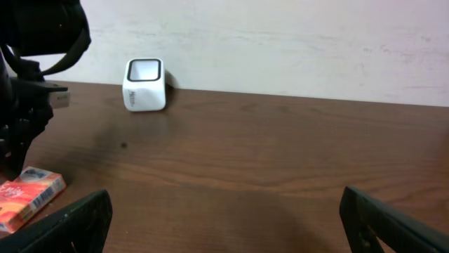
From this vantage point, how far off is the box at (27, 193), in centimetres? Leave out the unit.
26.8
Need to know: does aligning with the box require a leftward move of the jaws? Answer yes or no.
Yes.
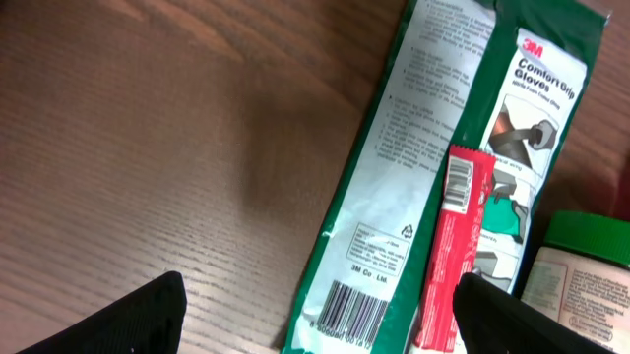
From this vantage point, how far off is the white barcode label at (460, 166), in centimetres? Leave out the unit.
19.5
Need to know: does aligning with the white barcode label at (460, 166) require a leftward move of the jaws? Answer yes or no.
No.
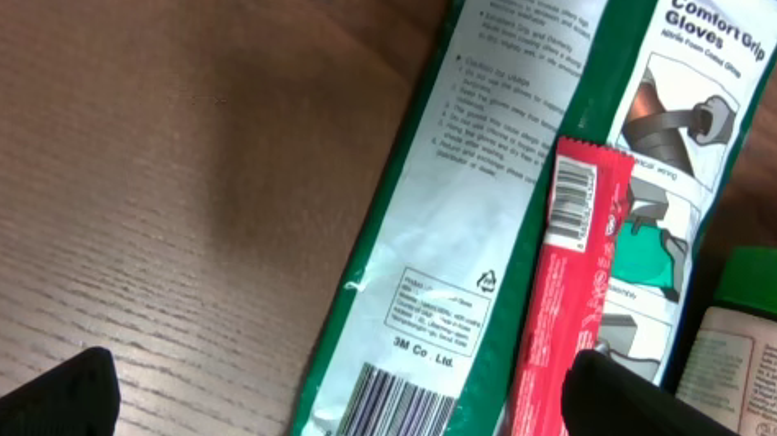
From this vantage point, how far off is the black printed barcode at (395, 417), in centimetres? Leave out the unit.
19.1
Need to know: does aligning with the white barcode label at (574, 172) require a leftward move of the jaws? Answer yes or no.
No.
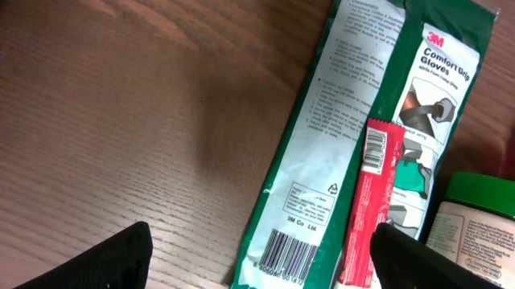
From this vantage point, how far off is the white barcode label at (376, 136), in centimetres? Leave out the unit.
19.5
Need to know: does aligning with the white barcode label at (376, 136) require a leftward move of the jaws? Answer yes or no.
No.
